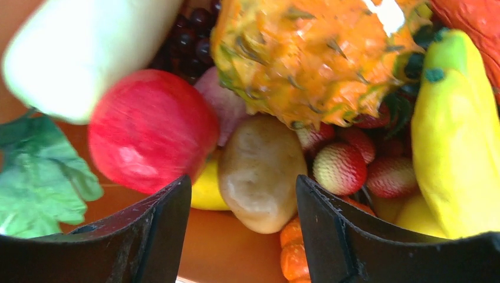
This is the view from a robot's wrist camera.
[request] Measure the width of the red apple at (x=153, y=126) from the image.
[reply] The red apple at (x=153, y=126): about 6.8 centimeters.
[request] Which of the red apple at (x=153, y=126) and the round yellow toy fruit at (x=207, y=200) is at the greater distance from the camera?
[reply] The more distant is the round yellow toy fruit.
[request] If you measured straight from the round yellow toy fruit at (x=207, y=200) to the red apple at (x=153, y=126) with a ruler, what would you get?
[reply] They're about 9.5 centimeters apart.
